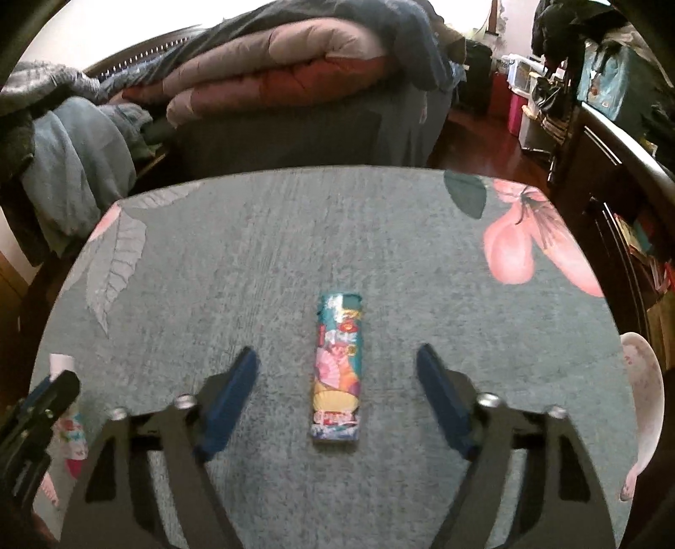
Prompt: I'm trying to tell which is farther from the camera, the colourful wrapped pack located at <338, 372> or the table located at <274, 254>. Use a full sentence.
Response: Given the colourful wrapped pack located at <338, 372> and the table located at <274, 254>, the farther one from the lens is the table.

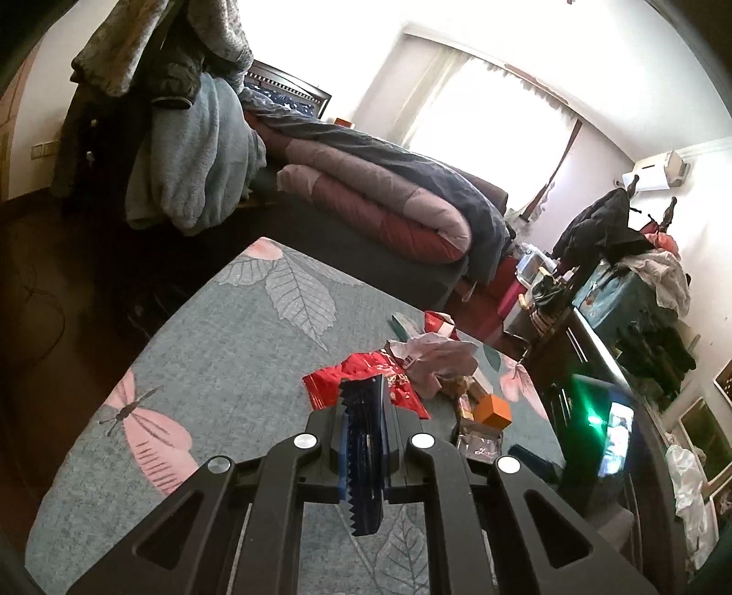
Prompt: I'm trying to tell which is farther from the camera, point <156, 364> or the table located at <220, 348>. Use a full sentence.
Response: Given point <156, 364> and the table located at <220, 348>, the farther one from the lens is the table located at <220, 348>.

